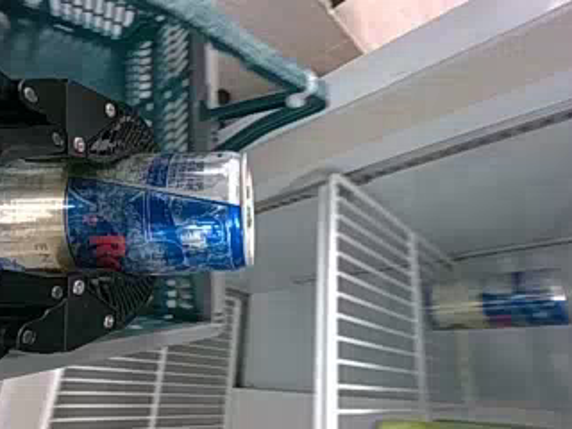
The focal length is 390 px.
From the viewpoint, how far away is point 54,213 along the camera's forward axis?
152 mm

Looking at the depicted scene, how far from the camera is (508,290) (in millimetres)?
370

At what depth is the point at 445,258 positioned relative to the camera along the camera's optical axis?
54.0 centimetres

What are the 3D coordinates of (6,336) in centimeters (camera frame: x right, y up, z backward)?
(-8.0, -3.5, -11.0)

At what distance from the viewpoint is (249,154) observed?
346 mm

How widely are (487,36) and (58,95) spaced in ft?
0.72

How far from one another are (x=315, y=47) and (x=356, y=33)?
0.13 metres

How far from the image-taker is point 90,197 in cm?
15.4

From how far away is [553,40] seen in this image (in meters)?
0.21

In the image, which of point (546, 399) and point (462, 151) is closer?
point (462, 151)

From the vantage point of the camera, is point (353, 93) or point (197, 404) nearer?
point (353, 93)

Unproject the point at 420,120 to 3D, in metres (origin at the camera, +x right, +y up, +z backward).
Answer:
(0.099, 0.069, -0.284)

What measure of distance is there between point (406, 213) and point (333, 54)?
2.899ft

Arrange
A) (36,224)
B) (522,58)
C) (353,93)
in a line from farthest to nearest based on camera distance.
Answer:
(353,93), (522,58), (36,224)

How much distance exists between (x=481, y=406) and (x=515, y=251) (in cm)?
20.5

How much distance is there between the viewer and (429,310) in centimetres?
41.6

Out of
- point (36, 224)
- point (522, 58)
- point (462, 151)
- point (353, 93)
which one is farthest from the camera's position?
point (462, 151)

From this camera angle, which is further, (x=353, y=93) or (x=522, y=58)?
(x=353, y=93)

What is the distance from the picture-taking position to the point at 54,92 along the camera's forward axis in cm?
12.5

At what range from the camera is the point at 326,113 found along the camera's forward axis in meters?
0.29

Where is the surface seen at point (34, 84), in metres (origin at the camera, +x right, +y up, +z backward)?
(-0.078, 0.040, -0.118)

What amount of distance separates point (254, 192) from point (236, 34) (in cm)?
23.2

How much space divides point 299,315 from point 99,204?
61.5 centimetres
